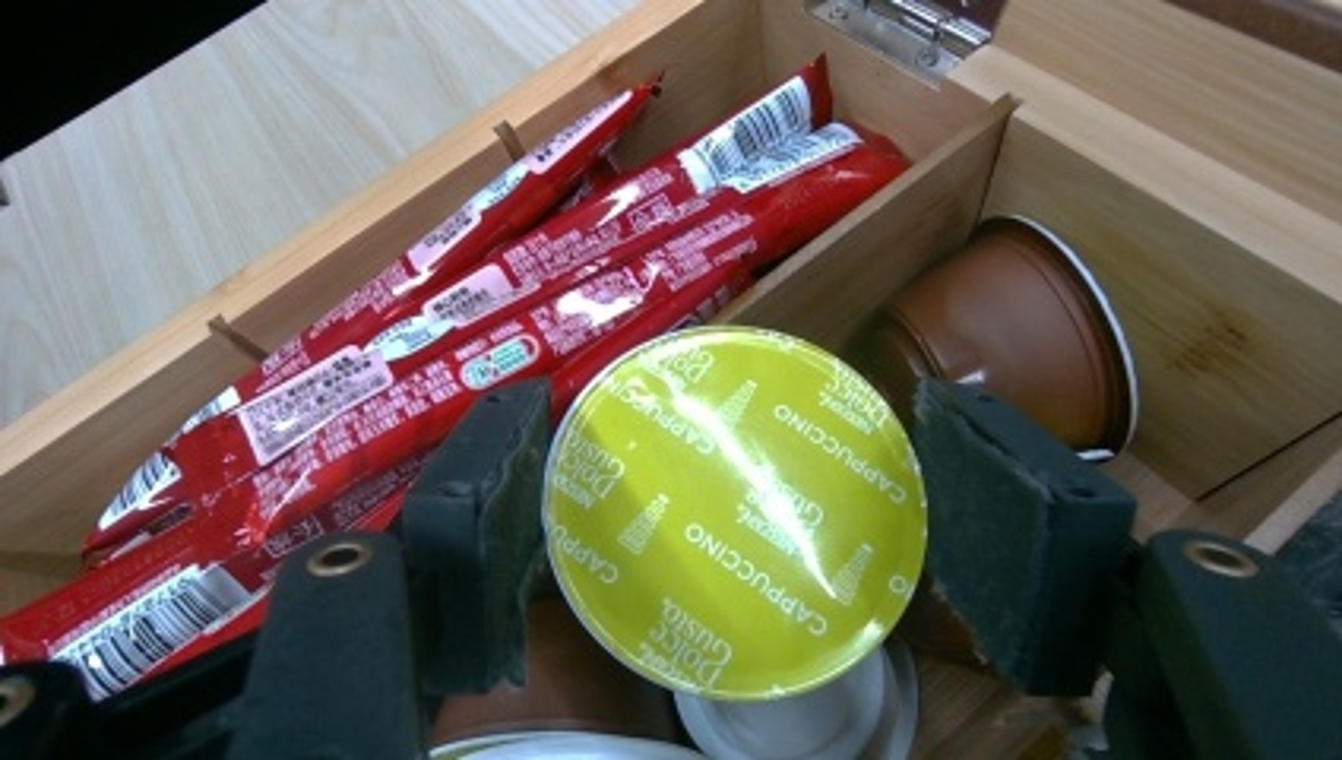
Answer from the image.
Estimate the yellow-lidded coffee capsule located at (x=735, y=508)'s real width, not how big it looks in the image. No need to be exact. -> Maybe 5 cm.
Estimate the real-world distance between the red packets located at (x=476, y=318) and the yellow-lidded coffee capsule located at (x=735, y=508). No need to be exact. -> About 6 cm, straight-line.
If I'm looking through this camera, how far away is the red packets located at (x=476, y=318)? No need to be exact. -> 12 cm from the camera.
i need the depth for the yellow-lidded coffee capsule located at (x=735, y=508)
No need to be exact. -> I'd estimate 8 cm.
